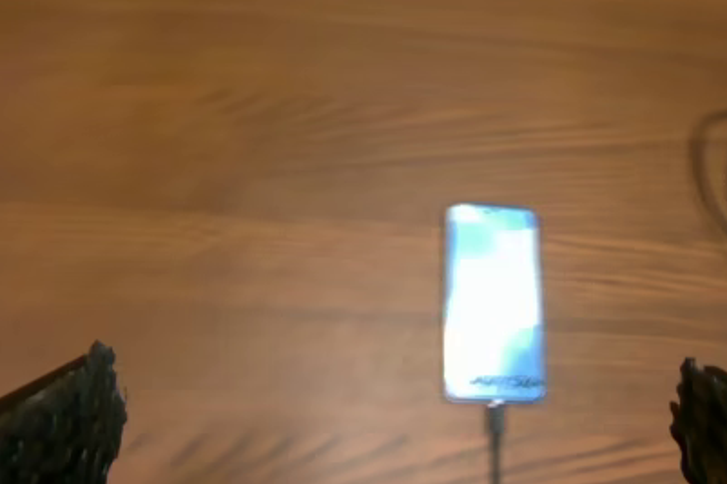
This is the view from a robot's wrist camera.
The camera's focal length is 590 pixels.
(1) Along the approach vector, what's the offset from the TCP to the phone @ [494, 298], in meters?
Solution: 0.315 m.
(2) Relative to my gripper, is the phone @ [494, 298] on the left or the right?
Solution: Right.
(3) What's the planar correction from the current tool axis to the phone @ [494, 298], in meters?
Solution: Right: 0.072 m / down: 0.222 m.
